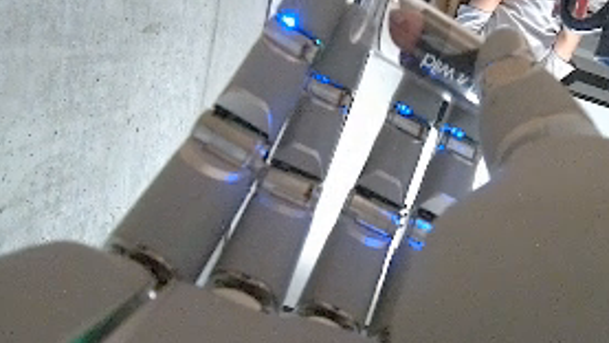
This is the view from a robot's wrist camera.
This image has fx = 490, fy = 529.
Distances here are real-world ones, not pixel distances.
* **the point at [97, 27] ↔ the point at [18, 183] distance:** 29.5 cm
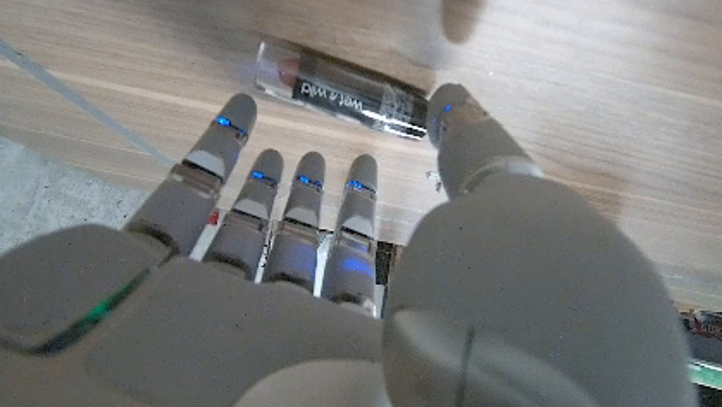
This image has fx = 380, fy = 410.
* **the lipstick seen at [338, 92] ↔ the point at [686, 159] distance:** 16.9 cm
